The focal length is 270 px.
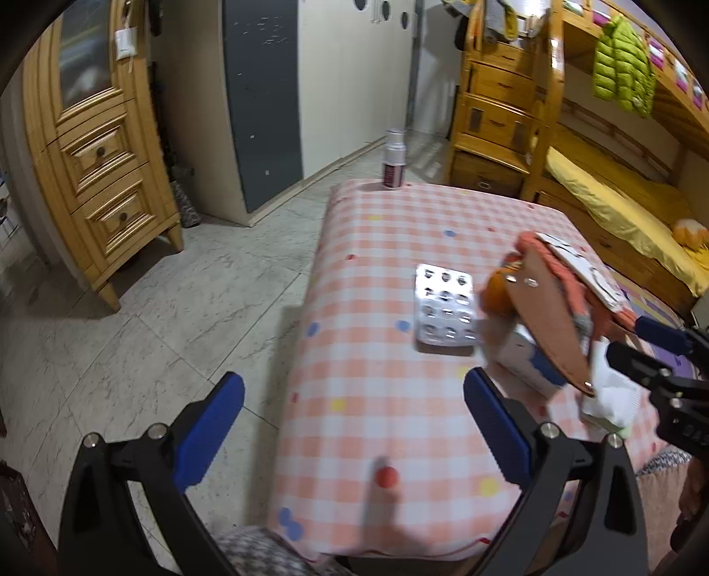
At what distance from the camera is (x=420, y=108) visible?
2.161 m

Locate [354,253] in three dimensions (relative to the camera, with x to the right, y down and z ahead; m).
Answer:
(0.001, -0.050, 0.290)

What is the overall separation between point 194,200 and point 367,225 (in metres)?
1.138

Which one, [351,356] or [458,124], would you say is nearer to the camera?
[351,356]

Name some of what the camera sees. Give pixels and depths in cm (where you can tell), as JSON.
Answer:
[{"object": "silver blister pack", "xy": [446, 310], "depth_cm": 23.7}, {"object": "small bottle", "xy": [393, 160], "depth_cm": 36.5}, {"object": "wooden cabinet", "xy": [98, 155]}, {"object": "pink checked table", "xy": [377, 412], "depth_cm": 17.6}]

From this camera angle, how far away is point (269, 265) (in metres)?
0.907

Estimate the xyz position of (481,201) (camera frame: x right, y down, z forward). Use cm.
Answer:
(21.0, -16.2, 39.5)

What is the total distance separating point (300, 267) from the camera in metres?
0.903

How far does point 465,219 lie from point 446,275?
0.138m

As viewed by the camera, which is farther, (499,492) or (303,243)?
(303,243)

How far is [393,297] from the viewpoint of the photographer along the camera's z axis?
0.247m

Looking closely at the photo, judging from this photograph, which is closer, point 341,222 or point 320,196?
point 341,222

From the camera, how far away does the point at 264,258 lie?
0.929 metres

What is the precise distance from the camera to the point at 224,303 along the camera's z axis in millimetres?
790

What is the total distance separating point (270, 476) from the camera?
0.484m

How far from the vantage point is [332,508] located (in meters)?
0.132

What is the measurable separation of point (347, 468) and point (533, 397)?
0.156m

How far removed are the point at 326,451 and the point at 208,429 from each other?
107 millimetres
